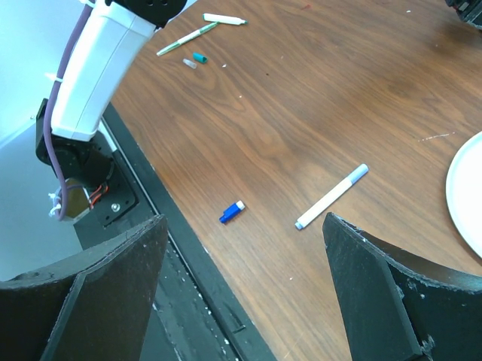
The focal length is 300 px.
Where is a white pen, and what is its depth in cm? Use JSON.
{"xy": [343, 186], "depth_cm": 38.9}
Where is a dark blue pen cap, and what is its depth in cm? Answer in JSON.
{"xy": [198, 56], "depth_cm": 57.3}
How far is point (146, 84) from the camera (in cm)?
59.7
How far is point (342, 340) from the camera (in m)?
0.327
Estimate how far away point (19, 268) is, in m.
0.491
